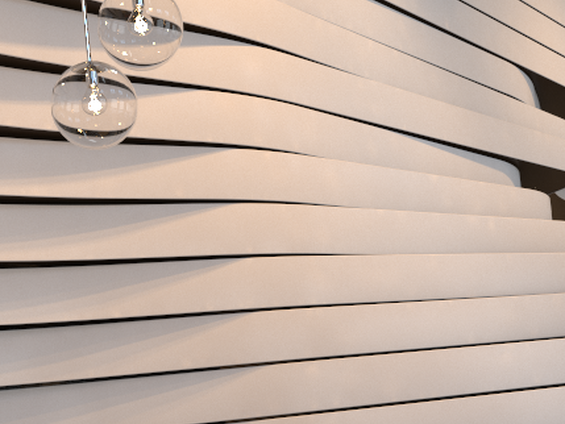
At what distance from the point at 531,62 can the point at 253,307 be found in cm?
303

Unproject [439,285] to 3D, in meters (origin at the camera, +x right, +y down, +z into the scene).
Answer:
(0.58, 0.27, 4.35)

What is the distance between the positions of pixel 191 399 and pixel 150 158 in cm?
78

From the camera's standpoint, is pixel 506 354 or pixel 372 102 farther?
pixel 372 102

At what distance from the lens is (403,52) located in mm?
5037

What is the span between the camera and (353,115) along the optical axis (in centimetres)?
450

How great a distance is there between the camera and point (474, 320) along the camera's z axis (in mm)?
4314

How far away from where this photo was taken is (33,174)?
11.3ft

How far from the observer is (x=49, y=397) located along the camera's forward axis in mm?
3628

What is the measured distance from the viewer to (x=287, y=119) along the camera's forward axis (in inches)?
162

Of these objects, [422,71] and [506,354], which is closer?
[506,354]

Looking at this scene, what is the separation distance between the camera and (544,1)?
6.62 m

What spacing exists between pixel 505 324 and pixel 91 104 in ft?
8.31

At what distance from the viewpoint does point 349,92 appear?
14.8ft

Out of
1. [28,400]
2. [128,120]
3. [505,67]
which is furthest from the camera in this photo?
[505,67]

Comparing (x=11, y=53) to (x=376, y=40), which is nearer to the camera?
(x=11, y=53)

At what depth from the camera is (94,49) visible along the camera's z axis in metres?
3.55

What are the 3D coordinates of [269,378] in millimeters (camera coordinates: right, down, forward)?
(-44, 552, 3833)

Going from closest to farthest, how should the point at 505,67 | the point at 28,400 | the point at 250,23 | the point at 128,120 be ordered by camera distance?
the point at 128,120 < the point at 28,400 < the point at 250,23 < the point at 505,67

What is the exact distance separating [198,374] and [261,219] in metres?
0.56

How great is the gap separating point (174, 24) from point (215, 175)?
59.7 inches

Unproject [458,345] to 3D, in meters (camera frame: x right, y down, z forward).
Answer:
(0.68, 0.51, 4.46)

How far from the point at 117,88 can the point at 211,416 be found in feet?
5.68
